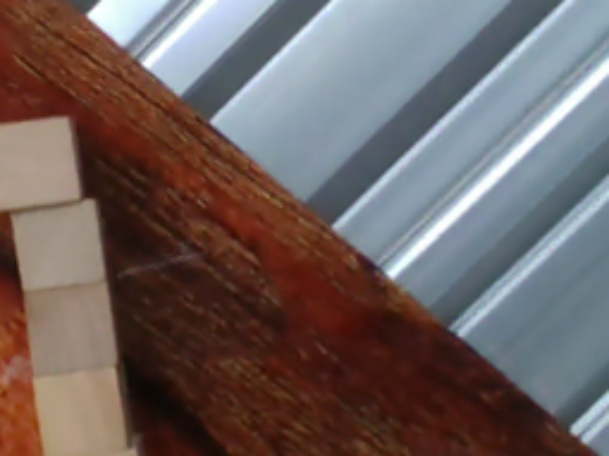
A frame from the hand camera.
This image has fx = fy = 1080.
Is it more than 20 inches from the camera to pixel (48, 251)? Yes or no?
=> No
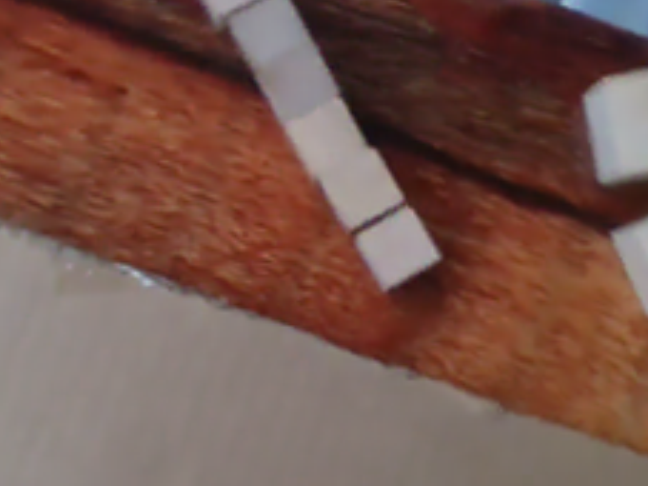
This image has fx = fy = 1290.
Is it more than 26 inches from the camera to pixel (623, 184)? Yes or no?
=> No
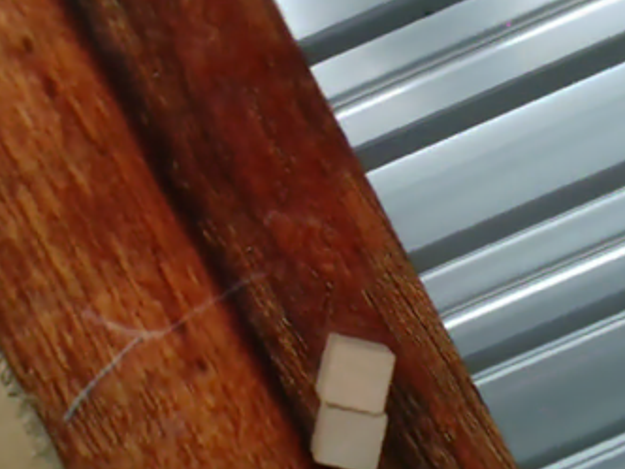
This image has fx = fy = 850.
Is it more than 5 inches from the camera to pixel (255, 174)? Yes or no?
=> Yes
